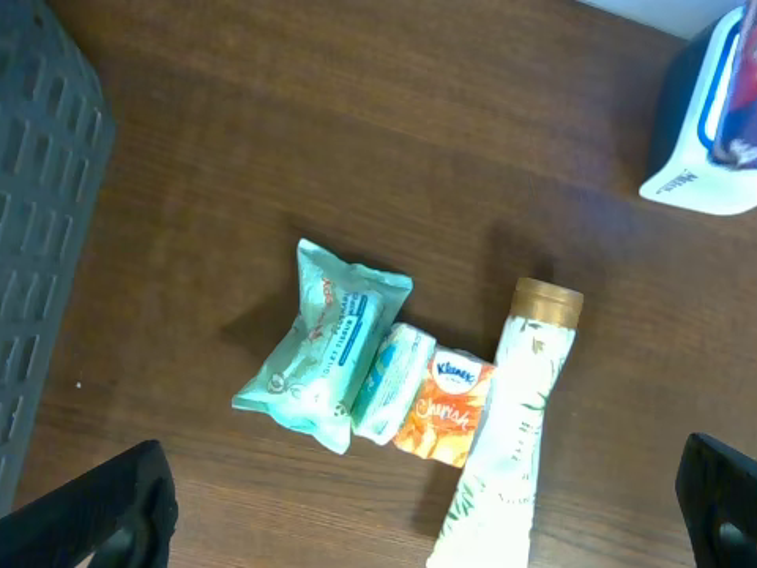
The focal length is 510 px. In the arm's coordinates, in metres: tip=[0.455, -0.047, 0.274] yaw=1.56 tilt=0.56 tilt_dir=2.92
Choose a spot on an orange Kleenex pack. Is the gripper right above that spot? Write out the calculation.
Orange Kleenex pack: pixel (436, 434)
Going straight down, the gripper lands at: (379, 371)
Gap right in the image: about 0.039 m
Gap up in the image: about -0.043 m
Image right, in the arm's axes = (cos(yaw), sin(yaw)) = (cos(1.56), sin(1.56)) = (0.011, 1.000)
Image up, in the arm's axes = (-sin(yaw), cos(yaw)) = (-1.000, 0.011)
Move = gap right * image right + gap up * image up = 0.039 * (0.011, 1.000) + (-0.043) * (-1.000, 0.011) = (0.043, 0.039) m
New position = tip + move = (0.455, -0.047) + (0.043, 0.039) = (0.498, -0.008) m
Distance to move = sqrt(0.043^2 + 0.039^2) = 0.058 m
Lined up (within 0.02 m)? 0.058 >= 0.02, so no
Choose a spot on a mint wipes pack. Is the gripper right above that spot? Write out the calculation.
Mint wipes pack: pixel (303, 388)
Going straight down, the gripper lands at: (379, 371)
Gap right in the image: about -0.047 m
Gap up in the image: about -0.011 m
Image right, in the arm's axes = (cos(yaw), sin(yaw)) = (cos(1.56), sin(1.56)) = (0.011, 1.000)
Image up, in the arm's axes = (-sin(yaw), cos(yaw)) = (-1.000, 0.011)
Move = gap right * image right + gap up * image up = -0.047 * (0.011, 1.000) + (-0.011) * (-1.000, 0.011) = (0.010, -0.047) m
New position = tip + move = (0.455, -0.047) + (0.010, -0.047) = (0.465, -0.094) m
Distance to move = sqrt(0.010^2 + (-0.047)^2) = 0.048 m
Lined up (within 0.02 m)? 0.048 >= 0.02, so no
